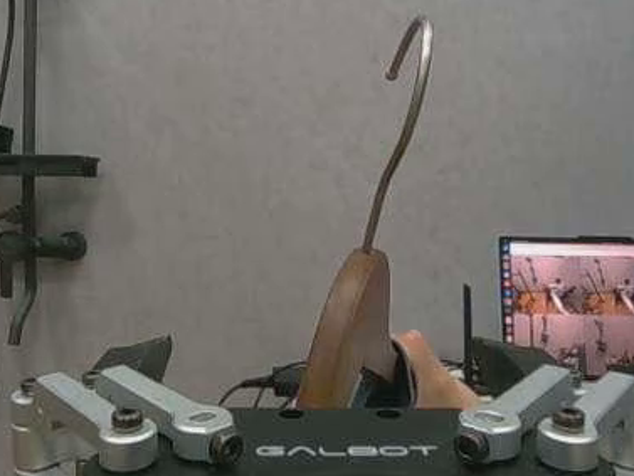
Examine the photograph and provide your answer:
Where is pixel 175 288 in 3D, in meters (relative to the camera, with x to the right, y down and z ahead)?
(-0.286, 0.101, 1.338)

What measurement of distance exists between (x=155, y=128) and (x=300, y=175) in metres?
0.309

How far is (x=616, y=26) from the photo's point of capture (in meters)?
1.220

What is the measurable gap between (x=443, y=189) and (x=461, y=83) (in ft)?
0.673

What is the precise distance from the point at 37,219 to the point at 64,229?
6.2cm

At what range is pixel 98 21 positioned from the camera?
4.277ft

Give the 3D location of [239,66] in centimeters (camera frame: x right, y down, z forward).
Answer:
(-15.3, -34.1, 128.7)

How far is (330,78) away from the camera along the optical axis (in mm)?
1274

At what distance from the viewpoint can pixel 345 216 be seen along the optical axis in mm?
1296

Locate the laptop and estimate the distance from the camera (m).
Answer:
(606, 308), 1.076 m

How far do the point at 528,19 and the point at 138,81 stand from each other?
770 millimetres

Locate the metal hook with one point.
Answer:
(406, 130)

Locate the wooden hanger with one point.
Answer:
(348, 327)

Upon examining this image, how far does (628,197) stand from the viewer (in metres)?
1.247

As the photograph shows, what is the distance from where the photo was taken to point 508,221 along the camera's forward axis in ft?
4.169

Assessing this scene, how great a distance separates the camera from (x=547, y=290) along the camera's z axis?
1.079 meters

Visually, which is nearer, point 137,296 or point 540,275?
point 540,275

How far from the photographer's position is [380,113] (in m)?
1.272

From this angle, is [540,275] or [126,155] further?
[126,155]
